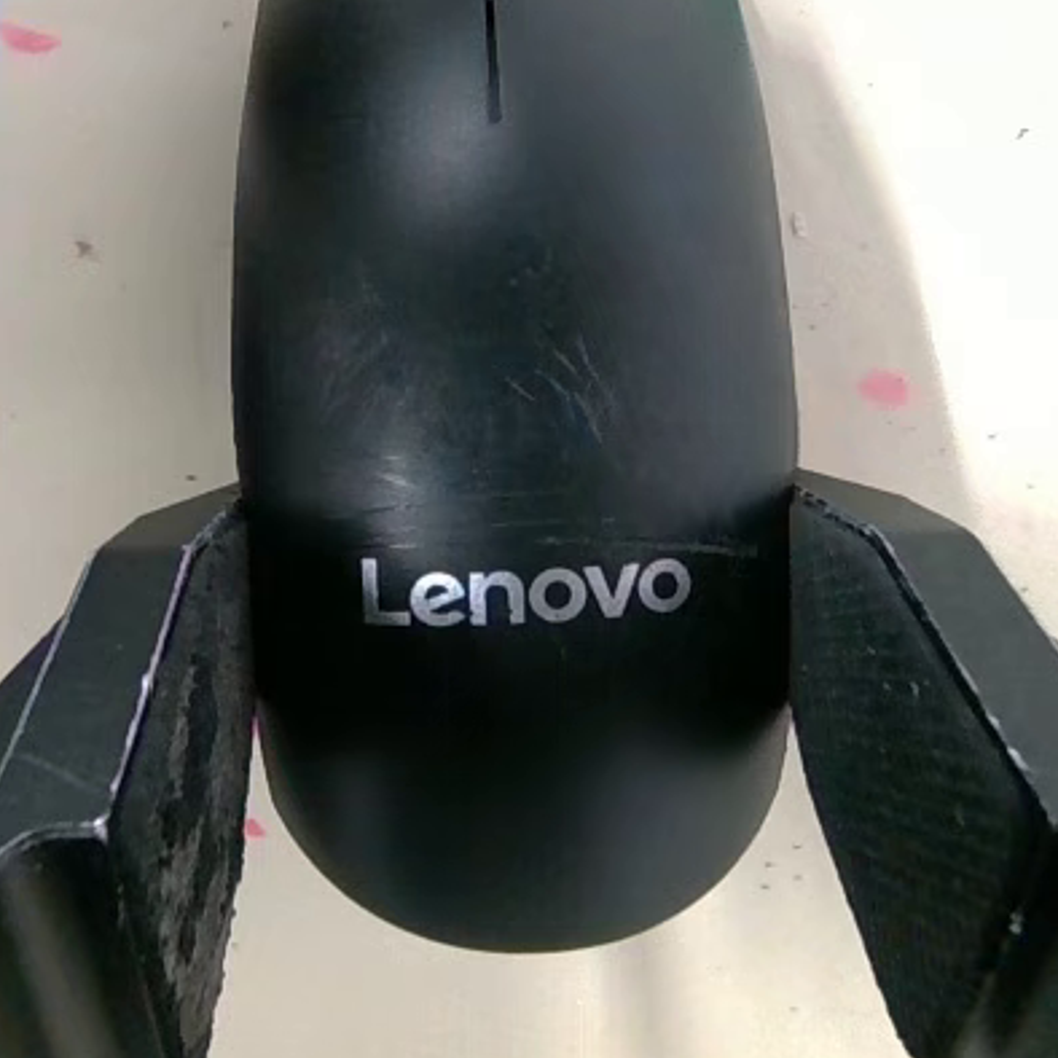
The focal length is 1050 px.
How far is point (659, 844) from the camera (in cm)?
8.4
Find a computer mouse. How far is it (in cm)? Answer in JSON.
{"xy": [516, 433], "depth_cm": 8.5}
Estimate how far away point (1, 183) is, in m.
0.148
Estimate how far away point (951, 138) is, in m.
0.134
